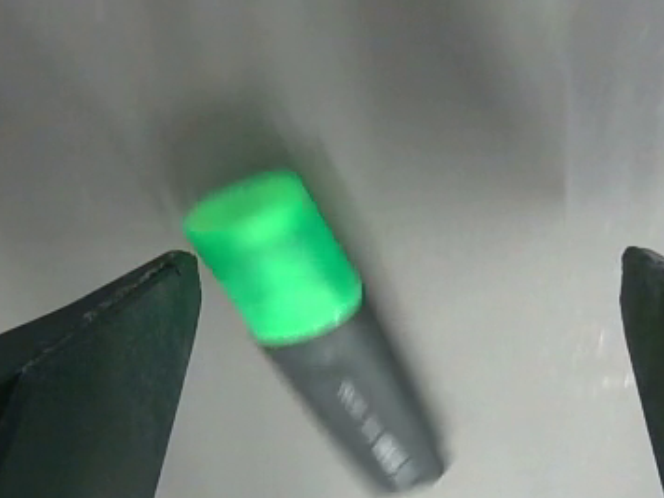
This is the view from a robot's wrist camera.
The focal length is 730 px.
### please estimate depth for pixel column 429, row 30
Roughly 133 mm.

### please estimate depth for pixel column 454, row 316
Roughly 181 mm.

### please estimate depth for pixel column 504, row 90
Roughly 141 mm.

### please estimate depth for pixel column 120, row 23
Roughly 130 mm.

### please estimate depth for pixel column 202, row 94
Roughly 140 mm.

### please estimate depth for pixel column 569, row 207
Roughly 161 mm.

